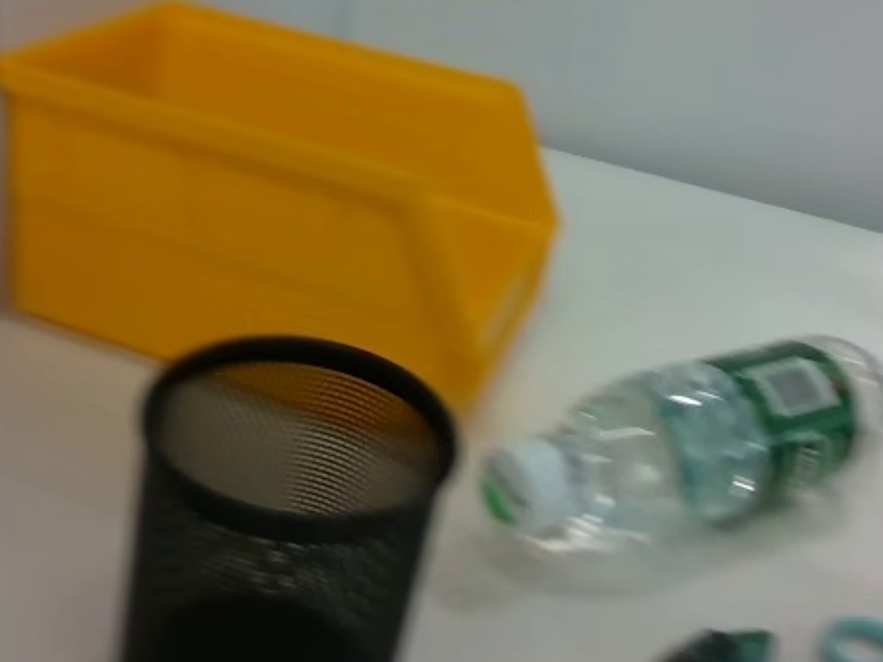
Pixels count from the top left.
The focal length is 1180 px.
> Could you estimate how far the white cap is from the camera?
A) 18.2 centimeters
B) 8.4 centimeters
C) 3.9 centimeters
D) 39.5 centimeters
D
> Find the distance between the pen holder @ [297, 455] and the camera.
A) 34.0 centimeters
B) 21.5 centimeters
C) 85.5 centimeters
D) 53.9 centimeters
A
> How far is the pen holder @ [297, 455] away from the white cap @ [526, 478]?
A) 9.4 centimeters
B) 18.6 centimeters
A
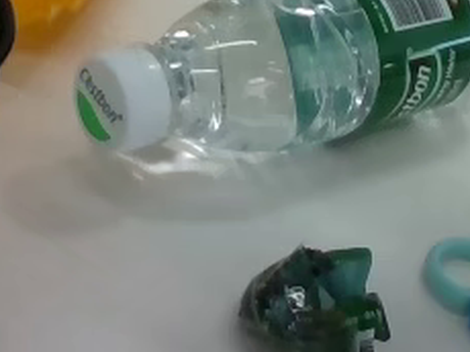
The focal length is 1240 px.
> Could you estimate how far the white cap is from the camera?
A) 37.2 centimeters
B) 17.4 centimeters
A
